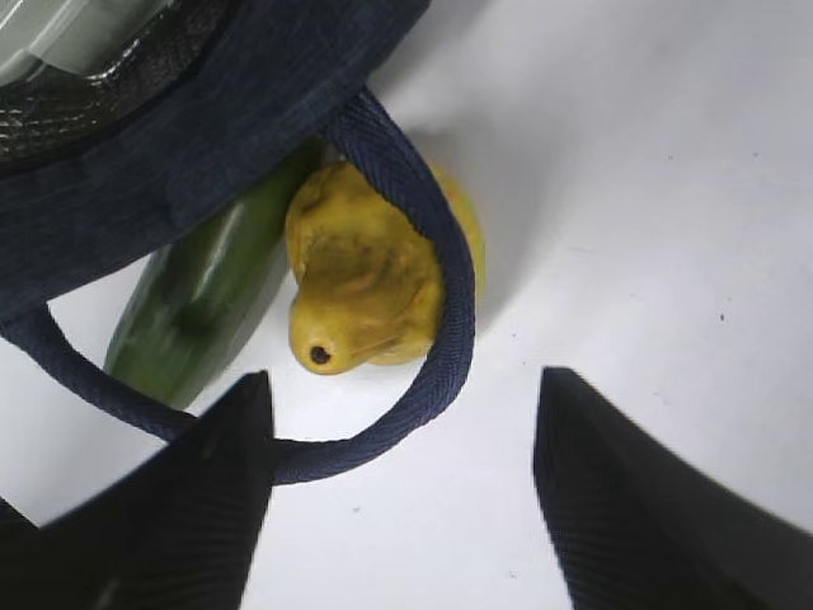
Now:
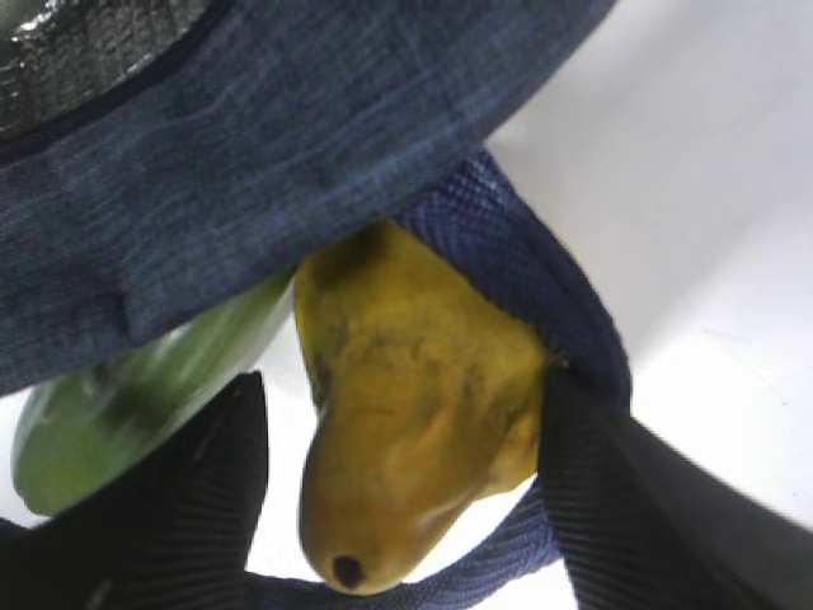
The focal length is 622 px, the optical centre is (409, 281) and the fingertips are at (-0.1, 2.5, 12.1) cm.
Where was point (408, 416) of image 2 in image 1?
[350, 273]
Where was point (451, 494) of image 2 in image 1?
[378, 314]
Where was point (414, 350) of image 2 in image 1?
[355, 241]
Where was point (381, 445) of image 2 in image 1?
[333, 285]
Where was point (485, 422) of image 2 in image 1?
[400, 280]
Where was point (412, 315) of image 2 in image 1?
[353, 221]
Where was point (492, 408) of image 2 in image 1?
[404, 273]
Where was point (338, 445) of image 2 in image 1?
[309, 287]
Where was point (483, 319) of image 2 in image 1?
[396, 223]
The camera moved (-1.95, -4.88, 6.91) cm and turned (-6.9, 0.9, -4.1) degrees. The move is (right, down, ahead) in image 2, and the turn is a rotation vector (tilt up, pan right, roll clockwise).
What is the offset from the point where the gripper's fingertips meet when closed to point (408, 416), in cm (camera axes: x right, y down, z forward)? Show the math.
In image 1: (350, 273)
Lens distortion: small
Corrected for the turn = (350, 273) rotated by (6.9, -0.9, 4.1) degrees = (343, 193)
Disparity in y = 193 - 416 = -223 px
Pixels from centre = 193 - 281 = -88 px
Depth = (focal length * move down - pixels from centre * move ahead) / disparity = (622 * (-4.88) - (-88) * 6.91) / (-223) = (-3035.36 - (-608.08)) / (-223) = -2427.28 / (-223) = 10.9 cm
Right of the camera = (x - centre x) * depth / focal length = (408 - 409) * 10.9 / 622 = 0.0 cm
Down from the camera = (y - centre y) * depth / focal length = (416 - 281) * 10.9 / 622 = 2.4 cm
From the fingertips = (right, down, depth) - fingertips = (0.0, 2.4, 10.9) - (-0.1, 2.5, 12.1) = (0.1, -0.1, -1.2) cm
Between the fingers? yes
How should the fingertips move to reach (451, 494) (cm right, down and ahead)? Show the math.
In image 1: (378, 314)
Lens distortion: small
Corrected for the turn = (378, 314) rotated by (6.9, -0.9, 4.1) degrees = (369, 236)
Disparity in y = 236 - 494 = -258 px
Pixels from centre = 236 - 281 = -45 px
Depth = (focal length * move down - pixels from centre * move ahead) / disparity = (622 * (-4.88) - (-45) * 6.91) / (-258) = (-3035.36 - (-310.95)) / (-258) = -2724.41 / (-258) = 10.6 cm
Right of the camera = (x - centre x) * depth / focal length = (451 - 409) * 10.6 / 622 = 0.7 cm
Down from the camera = (y - centre y) * depth / focal length = (494 - 281) * 10.6 / 622 = 3.6 cm
From the fingertips = (right, down, depth) - fingertips = (0.7, 3.6, 10.6) - (-0.1, 2.5, 12.1) = (0.8, 1.1, -1.5) cm
Between the fingers? yes
